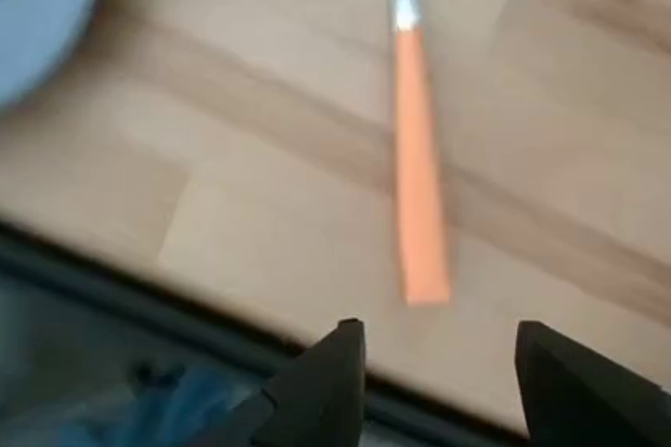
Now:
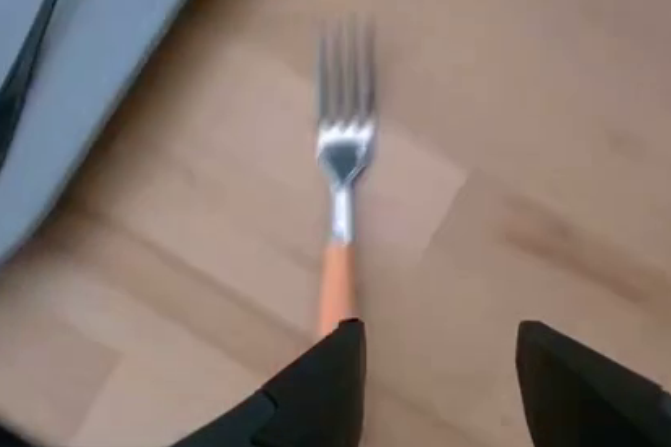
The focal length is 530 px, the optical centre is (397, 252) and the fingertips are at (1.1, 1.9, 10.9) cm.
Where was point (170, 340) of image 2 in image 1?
[242, 147]
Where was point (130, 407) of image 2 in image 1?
[212, 218]
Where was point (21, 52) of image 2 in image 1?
out of view
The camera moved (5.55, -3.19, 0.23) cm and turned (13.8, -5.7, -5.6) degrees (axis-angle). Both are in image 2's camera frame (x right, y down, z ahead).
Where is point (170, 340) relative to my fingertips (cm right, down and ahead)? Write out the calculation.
Same point in image 1: (242, 147)
Lens distortion: small
With the camera's turn undone = (242, 147) rotated by (-13.8, 5.7, 5.6) degrees = (305, 265)
Shift in x = 305 - 170 = 135 px
Pixels from centre = 305 - 397 = -92 px
Depth = (focal length · move right - pixels from centre · move ahead) / shift = (530 · 5.55 - (-92) · 0.23) / 135 = (2941.5 - (-21.16)) / 135 = 2962.66 / 135 = 21.9 cm
Right of the camera = (x - centre x) · depth / focal length = (170 - 397) · 21.9 / 530 = -9.4 cm
Down from the camera = (y - centre y) · depth / focal length = (340 - 252) · 21.9 / 530 = 3.6 cm
From the fingertips = (right, down, depth) - fingertips = (-9.4, 3.6, 21.9) - (1.1, 1.9, 10.9) = (-10.5, 1.7, 11.0) cm
Is that point where the fingertips would close? no
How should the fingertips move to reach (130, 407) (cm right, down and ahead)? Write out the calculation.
Same point in image 1: (212, 218)
Lens distortion: small
With the camera's turn undone = (212, 218) rotated by (-13.8, 5.7, 5.6) degrees = (266, 331)
Shift in x = 266 - 130 = 136 px
Pixels from centre = 266 - 397 = -131 px
Depth = (focal length · move right - pixels from centre · move ahead) / shift = (530 · 5.55 - (-131) · 0.23) / 136 = (2941.5 - (-30.13)) / 136 = 2971.63 / 136 = 21.9 cm
Right of the camera = (x - centre x) · depth / focal length = (130 - 397) · 21.9 / 530 = -11.0 cm
Down from the camera = (y - centre y) · depth / focal length = (407 - 252) · 21.9 / 530 = 6.4 cm
From the fingertips = (right, down, depth) - fingertips = (-11.0, 6.4, 21.9) - (1.1, 1.9, 10.9) = (-12.1, 4.5, 11.0) cm
Is that point where the fingertips would close? no
